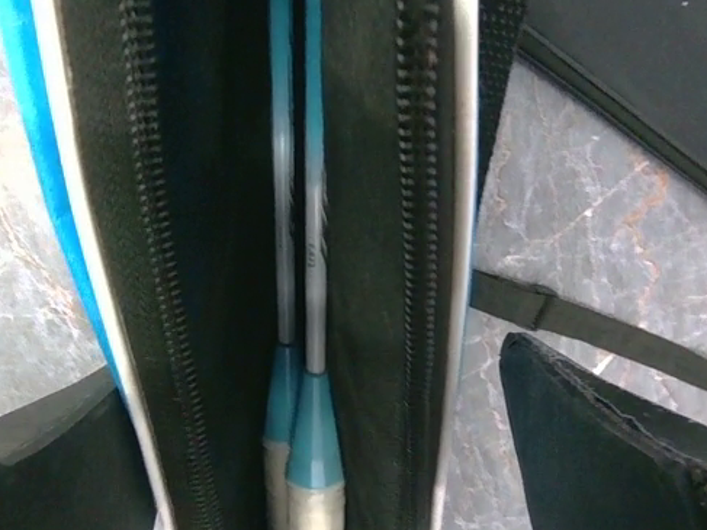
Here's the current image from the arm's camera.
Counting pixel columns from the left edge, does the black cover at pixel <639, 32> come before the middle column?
no
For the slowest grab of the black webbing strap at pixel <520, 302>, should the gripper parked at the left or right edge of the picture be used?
left
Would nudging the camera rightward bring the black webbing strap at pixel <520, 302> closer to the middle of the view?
yes
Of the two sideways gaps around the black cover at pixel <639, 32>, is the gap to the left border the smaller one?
no
